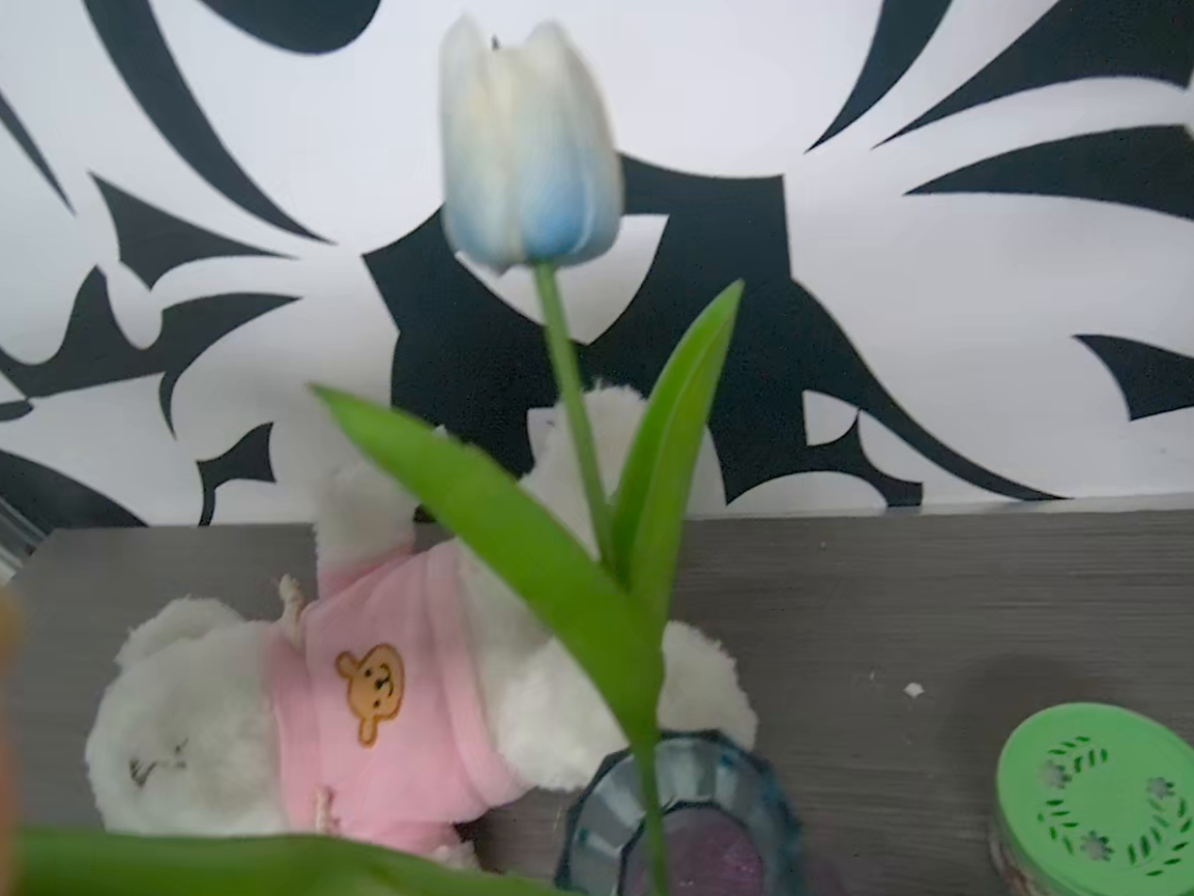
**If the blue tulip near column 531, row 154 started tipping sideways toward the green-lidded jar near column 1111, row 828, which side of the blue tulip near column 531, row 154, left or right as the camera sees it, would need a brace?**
Right

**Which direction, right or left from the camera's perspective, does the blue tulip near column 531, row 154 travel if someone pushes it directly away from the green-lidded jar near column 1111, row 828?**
Left

